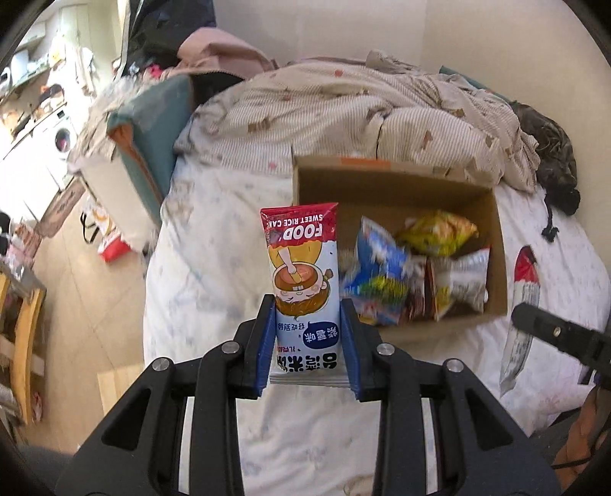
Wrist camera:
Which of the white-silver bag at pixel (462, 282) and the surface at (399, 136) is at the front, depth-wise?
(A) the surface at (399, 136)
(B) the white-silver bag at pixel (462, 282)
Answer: (B) the white-silver bag at pixel (462, 282)
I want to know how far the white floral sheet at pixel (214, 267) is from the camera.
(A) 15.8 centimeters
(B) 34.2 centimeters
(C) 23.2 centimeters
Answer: (B) 34.2 centimeters
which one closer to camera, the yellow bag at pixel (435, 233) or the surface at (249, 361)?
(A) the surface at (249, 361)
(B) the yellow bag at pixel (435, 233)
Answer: (A) the surface at (249, 361)
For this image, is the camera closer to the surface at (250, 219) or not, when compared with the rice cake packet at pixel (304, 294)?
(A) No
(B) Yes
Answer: (A) No
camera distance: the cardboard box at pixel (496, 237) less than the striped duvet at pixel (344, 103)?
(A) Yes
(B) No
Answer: (A) Yes
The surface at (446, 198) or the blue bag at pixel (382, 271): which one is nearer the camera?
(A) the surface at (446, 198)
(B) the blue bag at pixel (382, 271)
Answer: (B) the blue bag at pixel (382, 271)
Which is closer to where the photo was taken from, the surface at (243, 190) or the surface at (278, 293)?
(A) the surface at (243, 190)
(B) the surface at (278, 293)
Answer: (B) the surface at (278, 293)
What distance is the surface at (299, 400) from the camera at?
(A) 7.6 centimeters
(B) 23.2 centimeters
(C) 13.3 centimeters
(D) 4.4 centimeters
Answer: (B) 23.2 centimeters
